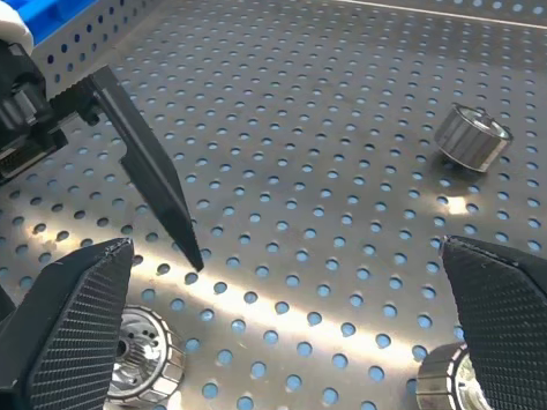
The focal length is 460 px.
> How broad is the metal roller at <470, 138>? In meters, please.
roughly 0.036 meters
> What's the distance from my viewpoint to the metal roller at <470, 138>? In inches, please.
Its depth is about 10.2 inches.
